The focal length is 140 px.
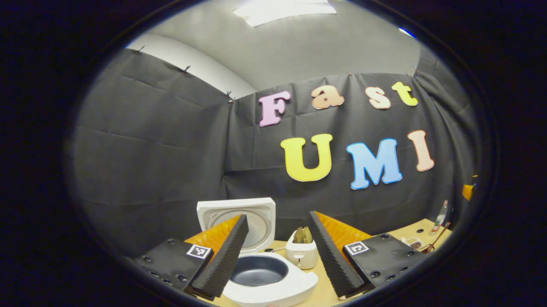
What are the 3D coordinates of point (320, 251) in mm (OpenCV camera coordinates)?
(41, 96, 85)

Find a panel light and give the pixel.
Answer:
(281,8)

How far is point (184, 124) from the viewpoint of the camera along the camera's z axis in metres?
0.843

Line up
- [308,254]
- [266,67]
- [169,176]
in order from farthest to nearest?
[266,67] → [169,176] → [308,254]

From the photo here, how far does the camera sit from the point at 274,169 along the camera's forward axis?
94.6 centimetres

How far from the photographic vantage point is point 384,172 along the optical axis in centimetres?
59.8

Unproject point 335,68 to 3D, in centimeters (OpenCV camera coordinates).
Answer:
(119.7, -190.6, 191.2)

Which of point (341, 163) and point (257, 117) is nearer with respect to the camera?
point (341, 163)

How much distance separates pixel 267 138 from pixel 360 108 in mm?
754

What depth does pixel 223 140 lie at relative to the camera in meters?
1.243

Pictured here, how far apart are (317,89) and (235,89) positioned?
2.183m

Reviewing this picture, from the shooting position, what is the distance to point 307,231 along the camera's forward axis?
51.6 centimetres

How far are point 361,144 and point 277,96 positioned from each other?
85.3 cm

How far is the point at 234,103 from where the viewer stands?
1405mm

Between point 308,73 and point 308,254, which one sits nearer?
point 308,254

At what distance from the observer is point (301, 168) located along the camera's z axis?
33.50 inches

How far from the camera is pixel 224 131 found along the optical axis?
1.274 metres

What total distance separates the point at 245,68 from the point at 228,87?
680 millimetres

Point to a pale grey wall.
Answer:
(299,50)
